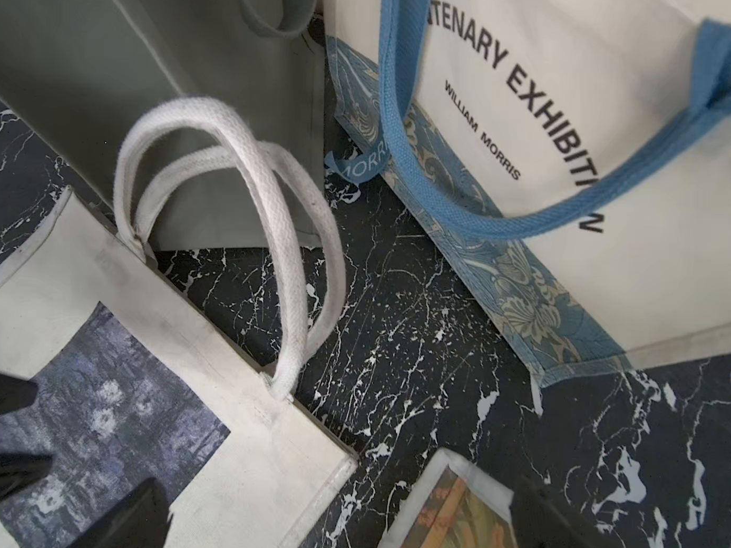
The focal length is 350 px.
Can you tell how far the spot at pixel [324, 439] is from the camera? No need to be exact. approx. 11 in
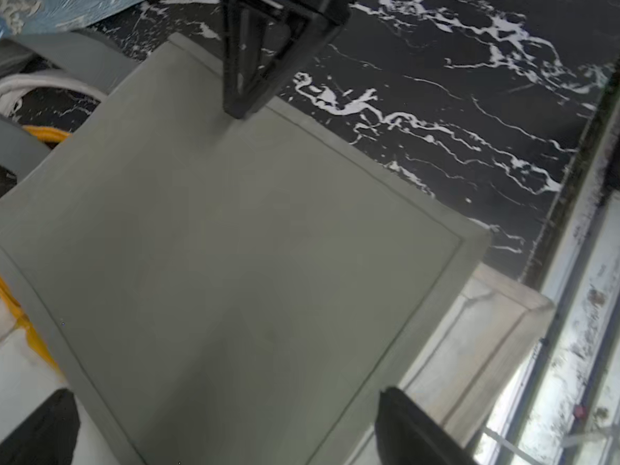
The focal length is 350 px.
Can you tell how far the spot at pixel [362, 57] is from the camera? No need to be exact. approx. 15 in
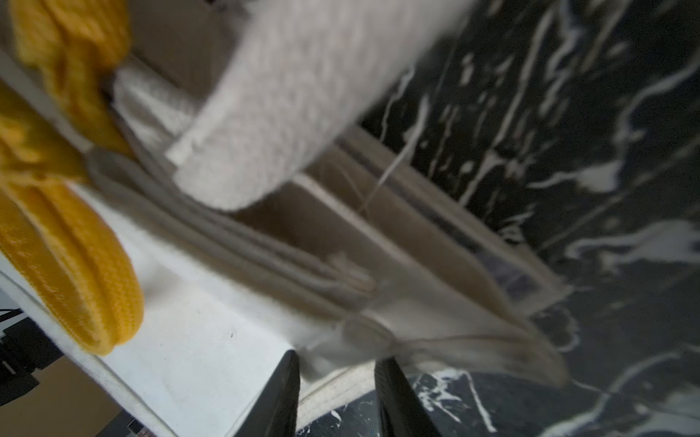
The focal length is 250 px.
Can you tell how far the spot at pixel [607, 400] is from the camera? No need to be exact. approx. 3 in
